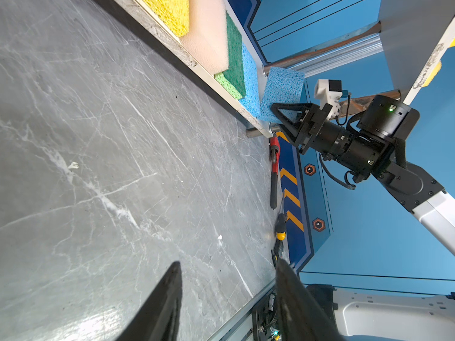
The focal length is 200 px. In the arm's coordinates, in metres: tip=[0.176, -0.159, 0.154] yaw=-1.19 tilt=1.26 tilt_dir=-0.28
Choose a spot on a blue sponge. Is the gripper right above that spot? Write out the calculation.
Blue sponge: pixel (284, 86)
Spot straight below the gripper: (66, 260)
Error right in the image: about 0.261 m
Error up in the image: about 0.294 m
Image right, in the arm's axes = (cos(yaw), sin(yaw)) = (cos(-1.19), sin(-1.19)) = (0.372, -0.928)
Image up, in the arm's axes = (-sin(yaw), cos(yaw)) = (0.928, 0.372)
Move = error right * image right + error up * image up = 0.261 * (0.372, -0.928) + 0.294 * (0.928, 0.372) = (0.370, -0.133) m
New position = tip + move = (0.176, -0.159) + (0.370, -0.133) = (0.546, -0.292) m
Length of the move = sqrt(0.370^2 + (-0.133)^2) = 0.393 m
Lined up (within 0.02 m)? 0.393 >= 0.02, so no
